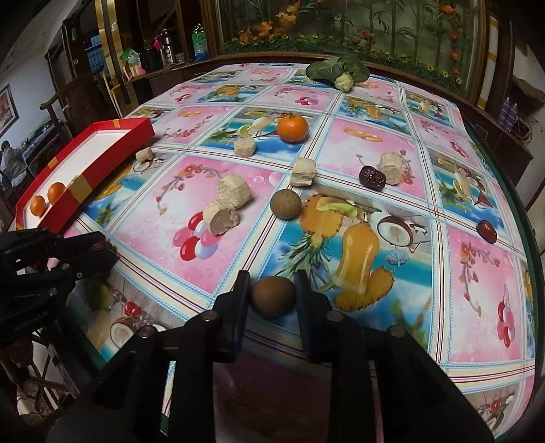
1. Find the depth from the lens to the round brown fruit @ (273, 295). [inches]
Depth: 4 inches.
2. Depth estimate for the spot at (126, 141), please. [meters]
About 0.21 meters from the camera.
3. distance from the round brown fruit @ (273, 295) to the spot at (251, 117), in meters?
It's about 0.27 meters.
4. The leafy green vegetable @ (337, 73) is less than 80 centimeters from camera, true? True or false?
True.
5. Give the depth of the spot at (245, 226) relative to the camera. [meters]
Estimated at 0.16 meters.
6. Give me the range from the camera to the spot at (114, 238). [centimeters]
16 centimeters or so.
